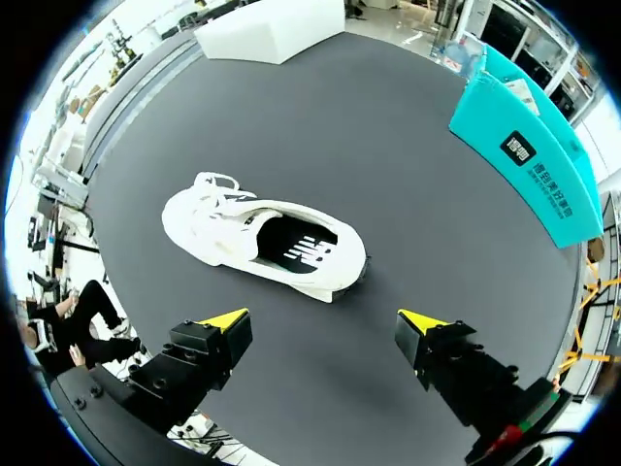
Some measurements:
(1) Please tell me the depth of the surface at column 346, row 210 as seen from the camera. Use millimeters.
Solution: About 270 mm
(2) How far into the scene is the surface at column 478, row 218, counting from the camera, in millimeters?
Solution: About 257 mm
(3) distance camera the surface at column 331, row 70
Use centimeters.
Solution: About 33.8 cm
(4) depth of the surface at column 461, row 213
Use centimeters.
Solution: About 26.0 cm
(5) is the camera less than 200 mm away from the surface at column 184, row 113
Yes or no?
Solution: No
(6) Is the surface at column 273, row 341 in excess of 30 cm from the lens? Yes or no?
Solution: No
